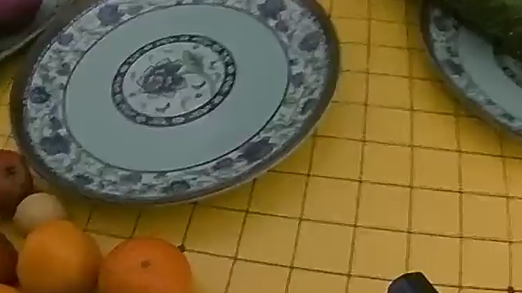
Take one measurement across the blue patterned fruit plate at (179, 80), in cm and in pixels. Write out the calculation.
Real size ≈ 17.5 cm
Opposite edges: (15, 137), (334, 31)
Size in the image = √((334 - 15)² + (137 - 31)²) = 336 px
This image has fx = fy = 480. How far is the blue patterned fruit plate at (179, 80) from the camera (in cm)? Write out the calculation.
Distance = focal length · real size / size in the image = 480 · 17.5 / 336 = 25.0 cm
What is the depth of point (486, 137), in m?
0.205
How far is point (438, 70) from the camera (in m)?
0.220
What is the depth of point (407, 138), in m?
0.214
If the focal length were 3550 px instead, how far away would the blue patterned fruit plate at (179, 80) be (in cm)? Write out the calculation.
Distance = focal length · real size / size in the image = 3550 · 17.5 / 336 = 184.9 cm
